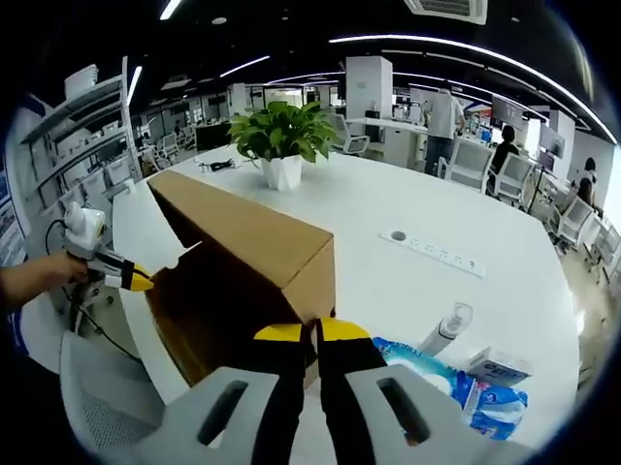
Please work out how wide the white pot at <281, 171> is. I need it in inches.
5.2 in.
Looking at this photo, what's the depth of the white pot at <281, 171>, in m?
0.684 m.
